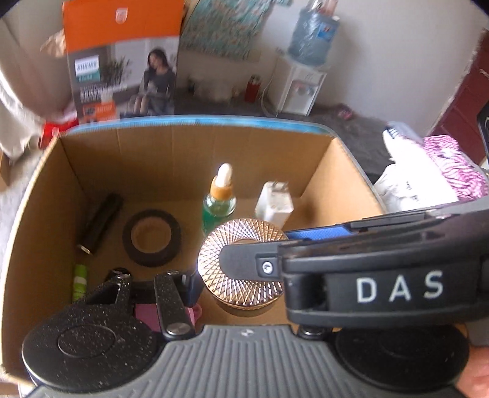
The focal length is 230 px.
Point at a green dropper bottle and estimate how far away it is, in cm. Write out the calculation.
Pixel: (219, 203)
Edges: (207, 195), (235, 207)
Size in the image = √((235 - 207)² + (207 - 195)²) = 30 px
True size ≈ 3.1 cm
Depth = focal length · true size / size in the image = 230 · 3.1 / 30 = 23.8 cm
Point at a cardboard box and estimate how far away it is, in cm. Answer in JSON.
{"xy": [163, 163], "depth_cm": 23.6}
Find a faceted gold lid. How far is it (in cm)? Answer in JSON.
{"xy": [243, 294], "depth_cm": 11.1}
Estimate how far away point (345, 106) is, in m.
1.723
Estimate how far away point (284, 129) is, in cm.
23.5
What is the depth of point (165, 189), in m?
0.266
